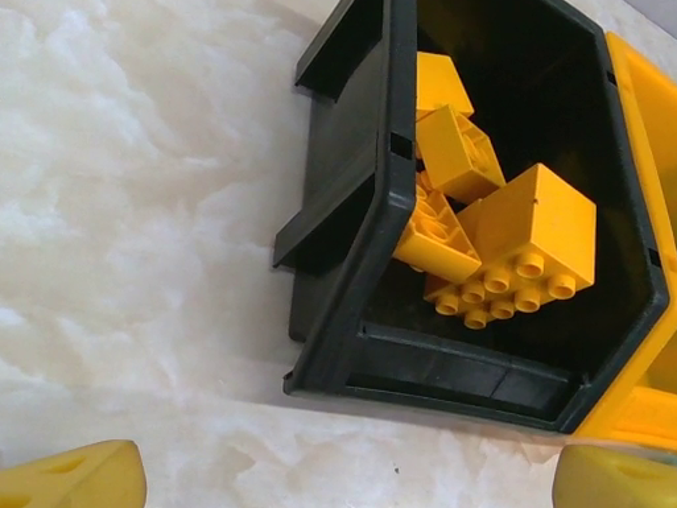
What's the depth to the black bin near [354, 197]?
5.7 inches

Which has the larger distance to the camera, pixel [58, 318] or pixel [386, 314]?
pixel [386, 314]

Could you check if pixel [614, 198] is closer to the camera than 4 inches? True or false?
false

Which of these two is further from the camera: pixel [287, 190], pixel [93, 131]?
pixel [287, 190]

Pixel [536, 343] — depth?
8.4 inches

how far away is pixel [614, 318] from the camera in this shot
7.3 inches

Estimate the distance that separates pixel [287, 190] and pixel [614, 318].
5.3 inches

